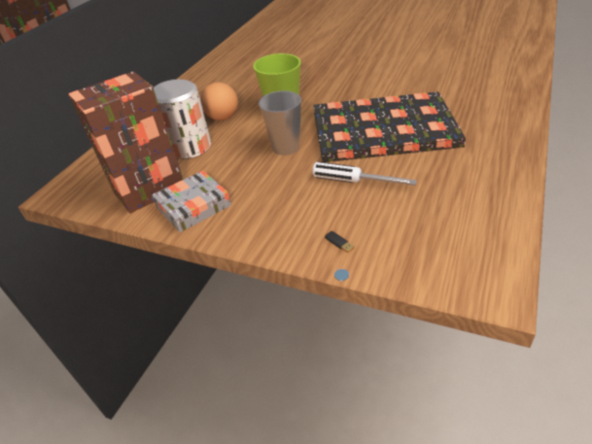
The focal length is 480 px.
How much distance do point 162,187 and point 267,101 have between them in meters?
0.214

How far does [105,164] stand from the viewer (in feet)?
2.246

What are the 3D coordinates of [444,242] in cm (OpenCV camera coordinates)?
(19.4, 2.7, 61.7)

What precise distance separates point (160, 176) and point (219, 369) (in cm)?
88.8

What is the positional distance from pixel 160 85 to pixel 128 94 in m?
0.158

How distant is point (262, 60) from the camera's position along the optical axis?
34.59 inches

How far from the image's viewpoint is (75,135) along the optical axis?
1.069 metres

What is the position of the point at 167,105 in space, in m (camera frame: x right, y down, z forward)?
(-0.194, -0.177, 0.746)

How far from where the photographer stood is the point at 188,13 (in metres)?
1.332

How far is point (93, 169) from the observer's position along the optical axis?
821 millimetres

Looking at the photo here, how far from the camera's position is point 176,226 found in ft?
2.235

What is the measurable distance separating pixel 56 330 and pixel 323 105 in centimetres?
79.0

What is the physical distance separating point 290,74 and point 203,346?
0.979 m

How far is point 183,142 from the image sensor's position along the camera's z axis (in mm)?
791

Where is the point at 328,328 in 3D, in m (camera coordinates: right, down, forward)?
(0.102, 0.338, 1.513)

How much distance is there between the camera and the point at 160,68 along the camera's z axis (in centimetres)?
127.5

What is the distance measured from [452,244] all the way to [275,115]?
328mm

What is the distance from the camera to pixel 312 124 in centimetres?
86.2
